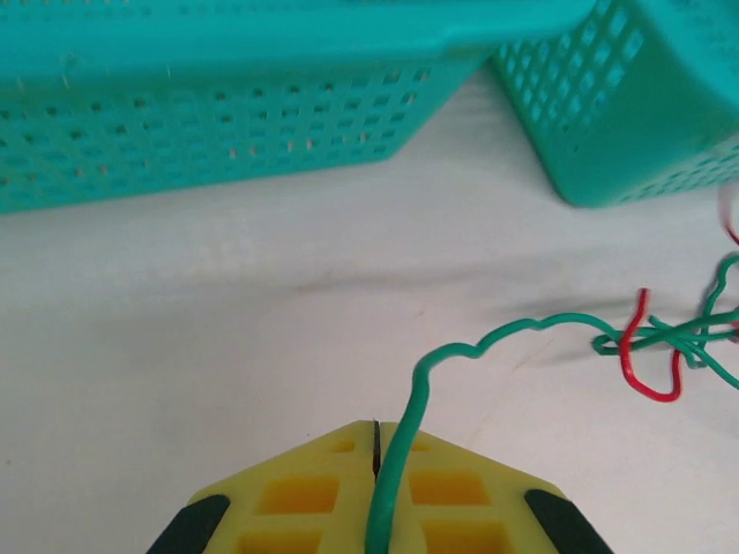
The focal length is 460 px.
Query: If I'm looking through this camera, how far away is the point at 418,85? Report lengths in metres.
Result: About 0.152 m.
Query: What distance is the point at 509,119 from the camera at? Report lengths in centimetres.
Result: It's roughly 24.4 cm from the lens.
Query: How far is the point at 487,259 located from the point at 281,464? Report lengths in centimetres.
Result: I'd say 15.5 cm.
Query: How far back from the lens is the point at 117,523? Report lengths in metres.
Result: Around 0.146 m.
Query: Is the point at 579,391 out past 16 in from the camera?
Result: No.
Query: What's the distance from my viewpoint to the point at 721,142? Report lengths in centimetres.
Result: It's about 14.4 cm away.
